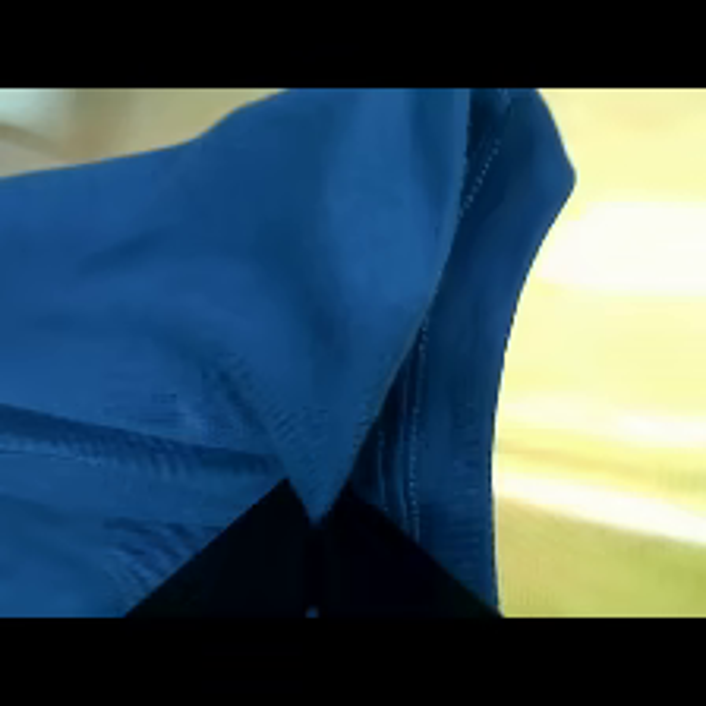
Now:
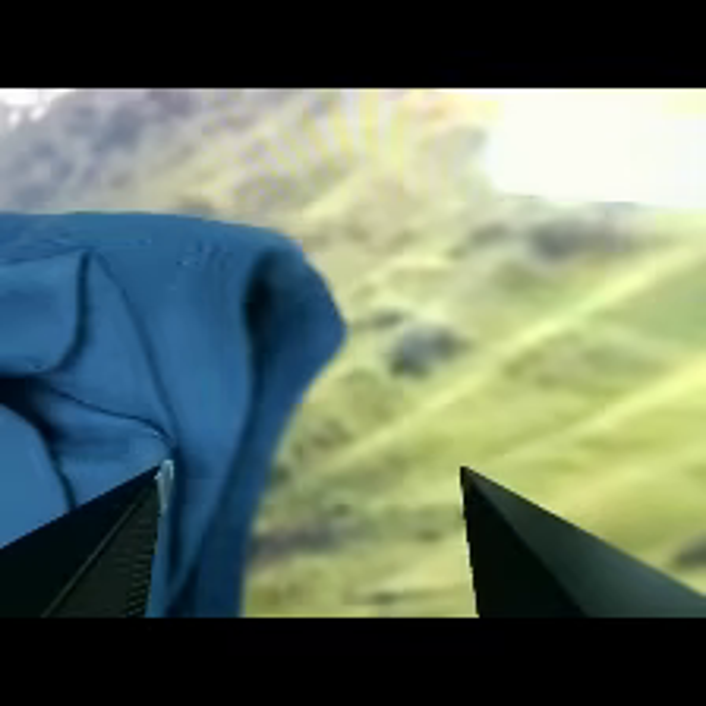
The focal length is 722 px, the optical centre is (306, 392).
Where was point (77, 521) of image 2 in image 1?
on the gripper
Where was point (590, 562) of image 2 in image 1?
on the gripper
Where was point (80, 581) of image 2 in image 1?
on the gripper
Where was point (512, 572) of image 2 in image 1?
on the gripper
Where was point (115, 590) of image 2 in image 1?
on the gripper
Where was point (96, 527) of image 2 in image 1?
on the gripper
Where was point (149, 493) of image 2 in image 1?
on the gripper
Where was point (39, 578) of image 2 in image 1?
on the gripper
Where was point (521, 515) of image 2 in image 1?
on the gripper
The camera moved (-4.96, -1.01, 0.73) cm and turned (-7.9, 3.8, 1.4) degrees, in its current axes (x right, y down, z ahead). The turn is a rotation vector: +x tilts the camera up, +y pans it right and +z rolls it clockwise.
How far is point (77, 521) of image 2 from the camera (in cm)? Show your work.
Same point in image 1: it moves with the camera, so can't triangulate
Depth ≈ 15.7 cm
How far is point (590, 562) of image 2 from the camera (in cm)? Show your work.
Same point in image 1: it moves with the camera, so can't triangulate
Depth ≈ 14.0 cm
